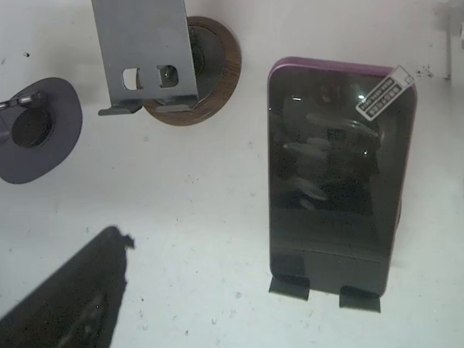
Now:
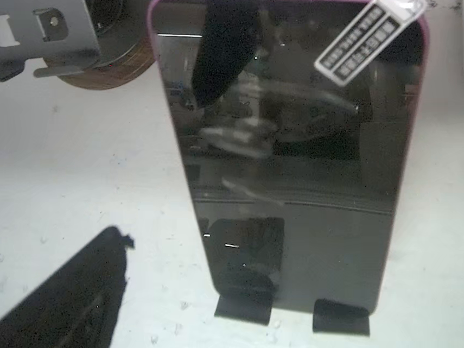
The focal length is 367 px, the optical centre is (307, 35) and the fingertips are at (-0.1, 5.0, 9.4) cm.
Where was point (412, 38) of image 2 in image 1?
[408, 96]
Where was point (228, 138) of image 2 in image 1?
[296, 161]
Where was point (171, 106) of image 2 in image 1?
[269, 140]
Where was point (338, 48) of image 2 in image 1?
[369, 99]
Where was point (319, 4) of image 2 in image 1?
[362, 76]
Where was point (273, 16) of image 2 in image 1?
[336, 82]
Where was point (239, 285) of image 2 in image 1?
[289, 268]
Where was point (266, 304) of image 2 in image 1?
[306, 286]
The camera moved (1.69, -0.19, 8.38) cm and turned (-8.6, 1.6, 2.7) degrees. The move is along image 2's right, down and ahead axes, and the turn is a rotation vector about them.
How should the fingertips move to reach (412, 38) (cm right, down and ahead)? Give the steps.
Match in image 1: (408, 96)
Lens distortion: small
Corrected for the turn = (408, 96) rotated by (8.6, -1.6, -2.7) degrees = (397, 36)
Parallax in x = 397 − 412 = -15 px
Pixels from centre = 397 − 307 = 90 px
Depth = (focal length × move right − pixels from centre × move ahead) ÷ parallax = (367 × 1.69 − 90 × 8.38) ÷ (-15) = (620.23 − 754.2) ÷ (-15) = -133.97 ÷ (-15) = 8.9 cm
Right of the camera = (x − centre x) × depth ÷ focal length = (412 − 307) × 8.9 ÷ 367 = 2.5 cm
Down from the camera = (y − centre y) × depth ÷ focal length = (38 − 35) × 8.9 ÷ 367 = 0.1 cm
From the fingertips = (right, down, depth) − fingertips = (2.5, 0.1, 8.9) − (-0.1, 5.0, 9.4) = (2.6, -4.9, -0.5) cm
Between the fingers? no
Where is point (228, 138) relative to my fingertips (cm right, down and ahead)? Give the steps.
Match in image 1: (296, 161)
Lens distortion: small
Corrected for the turn = (296, 161) rotated by (8.6, -1.6, -2.7) degrees = (291, 103)
Parallax in x = 291 − 228 = 63 px
Pixels from centre = 291 − 307 = -16 px
Depth = (focal length × move right − pixels from centre × move ahead) ÷ parallax = (367 × 1.69 − (-16) × 8.38) ÷ 63 = (620.23 − (-134.08)) ÷ 63 = 754.31 ÷ 63 = 12.0 cm
Right of the camera ≈ -2.6 cm
Down from the camera ≈ 3.2 cm
From the fingertips = (right, down, depth) − fingertips = (-2.6, 3.2, 12.0) − (-0.1, 5.0, 9.4) = (-2.5, -1.8, 2.6) cm
Between the fingers? no
